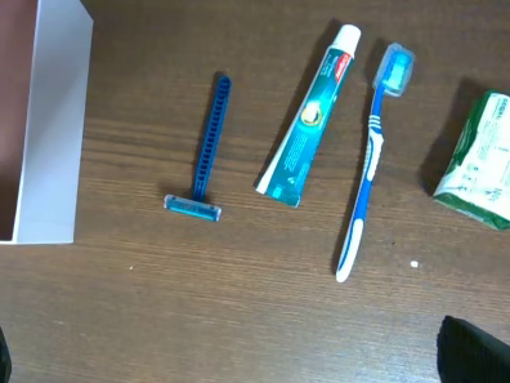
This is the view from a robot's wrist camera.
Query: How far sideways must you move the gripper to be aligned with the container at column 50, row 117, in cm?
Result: 10.9 left
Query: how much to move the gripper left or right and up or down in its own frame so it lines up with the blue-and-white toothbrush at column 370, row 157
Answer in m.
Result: 0.124 right, 0.037 down
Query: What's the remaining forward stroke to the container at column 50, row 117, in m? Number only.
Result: 0.210
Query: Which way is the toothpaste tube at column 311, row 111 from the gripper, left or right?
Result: right
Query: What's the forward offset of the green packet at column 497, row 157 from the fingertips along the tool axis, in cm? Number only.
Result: 21.0
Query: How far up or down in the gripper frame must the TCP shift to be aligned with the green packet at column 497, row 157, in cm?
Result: 2.8 down
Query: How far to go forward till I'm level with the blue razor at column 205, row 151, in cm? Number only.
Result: 25.0
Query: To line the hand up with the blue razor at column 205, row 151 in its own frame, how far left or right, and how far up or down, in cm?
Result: 0.4 left, 3.7 down
